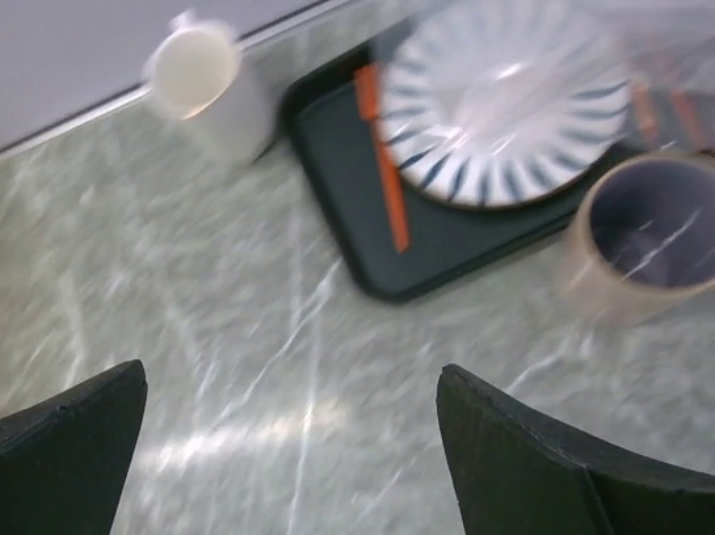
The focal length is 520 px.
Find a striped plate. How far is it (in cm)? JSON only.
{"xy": [497, 138], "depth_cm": 43.7}
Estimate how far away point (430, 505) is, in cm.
40.6
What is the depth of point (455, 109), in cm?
45.3
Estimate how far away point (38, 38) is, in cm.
49.3
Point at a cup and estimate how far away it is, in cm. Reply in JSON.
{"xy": [200, 79], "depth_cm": 44.0}
